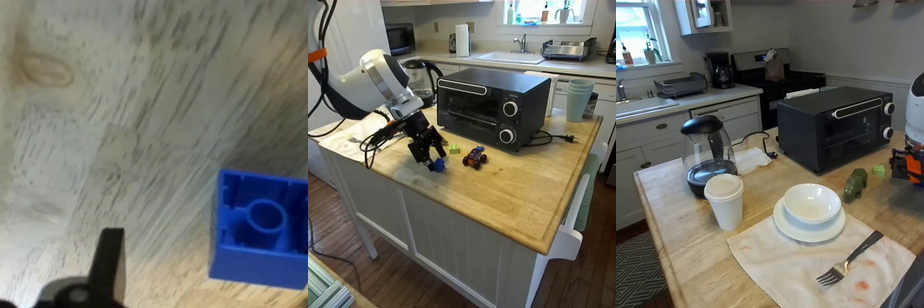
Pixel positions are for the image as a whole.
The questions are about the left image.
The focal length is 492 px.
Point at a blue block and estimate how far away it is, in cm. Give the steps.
Location: (265, 267)
Endpoints: (260, 285), (274, 176)
Size in the image = sqrt((274 - 260)**2 + (285 - 176)**2) = 110 px
Actual size ~ 3.5 cm
Distance = focal length * actual size / size in the image = 492 * 3.5 / 110 = 15.7 cm
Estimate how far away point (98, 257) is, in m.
0.134
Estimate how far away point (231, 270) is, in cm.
15.2
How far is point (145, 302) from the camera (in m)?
0.250
